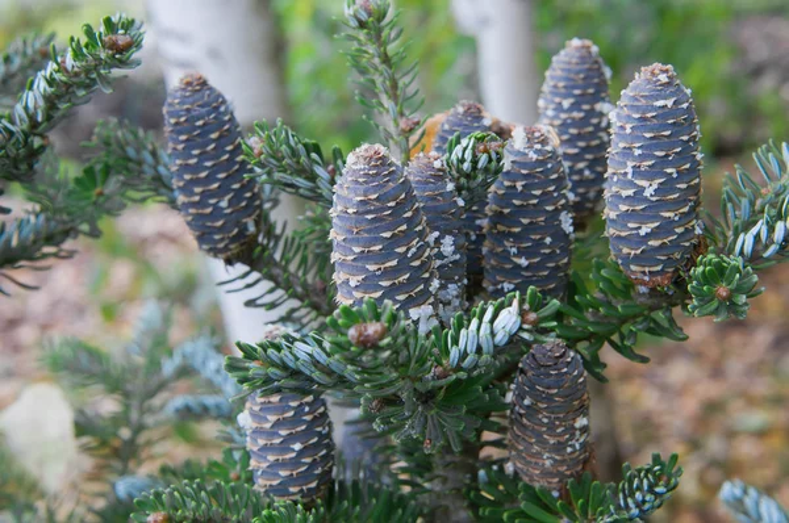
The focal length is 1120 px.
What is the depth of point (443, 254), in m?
0.32
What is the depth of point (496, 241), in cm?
33.9
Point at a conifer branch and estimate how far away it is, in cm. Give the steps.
Location: (401, 367)
Opposite edges: (230, 372), (554, 325)
Size in pixels = √((554 - 230)² + (372 - 325)²) = 327 px
Actual size ≈ 8.4 cm
Distance from the camera = focal length × actual size / size in pixels = 1120 × 8.4 / 327 = 28.8 cm
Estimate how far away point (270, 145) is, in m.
0.32
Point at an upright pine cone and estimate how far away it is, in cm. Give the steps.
Location: (654, 179)
Opposite edges: (651, 284), (656, 63)
Size in pixels = √((656 - 651)² + (284 - 63)²) = 221 px
Actual size ≈ 6.3 cm
Distance from the camera = focal length × actual size / size in pixels = 1120 × 6.3 / 221 = 31.9 cm
